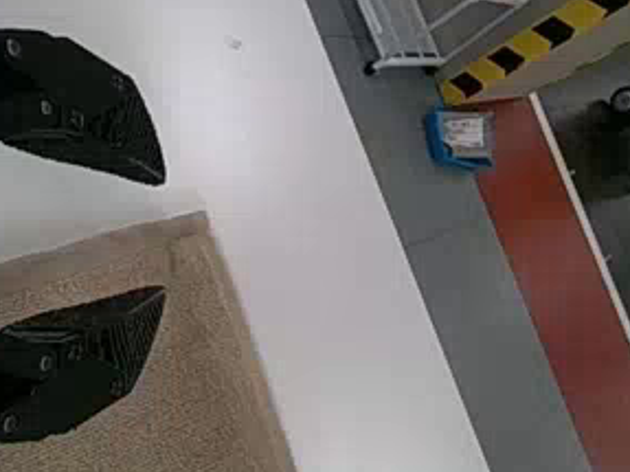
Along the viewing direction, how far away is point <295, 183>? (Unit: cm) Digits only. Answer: 35.0
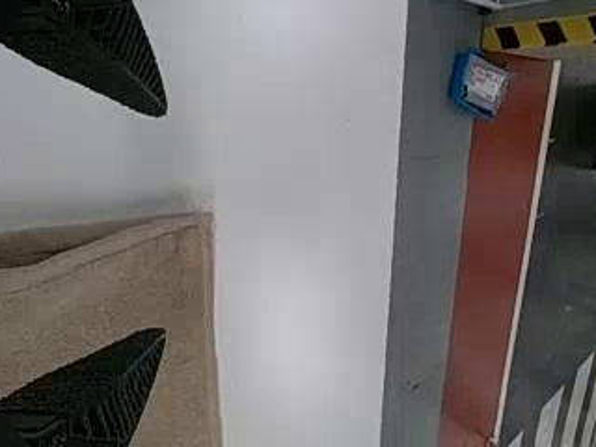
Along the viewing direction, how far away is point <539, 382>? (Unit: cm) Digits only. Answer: 350.2
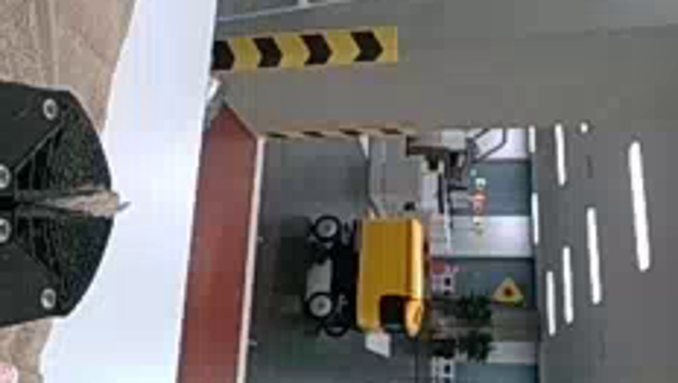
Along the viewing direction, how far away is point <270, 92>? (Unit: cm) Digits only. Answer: 264.3
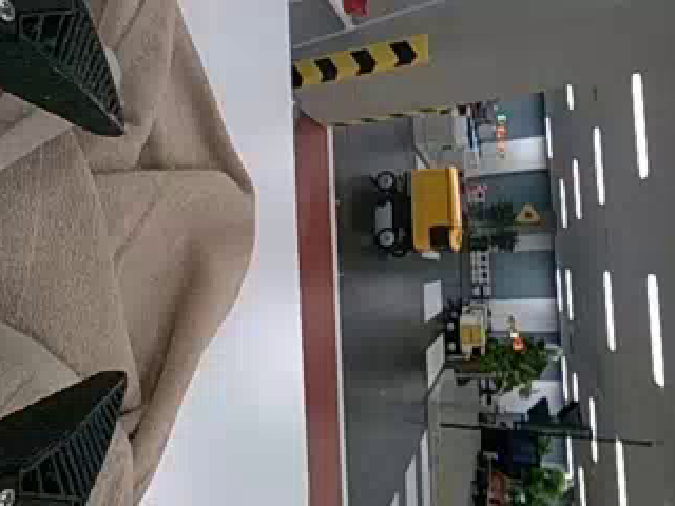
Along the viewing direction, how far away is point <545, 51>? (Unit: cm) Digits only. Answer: 214.5
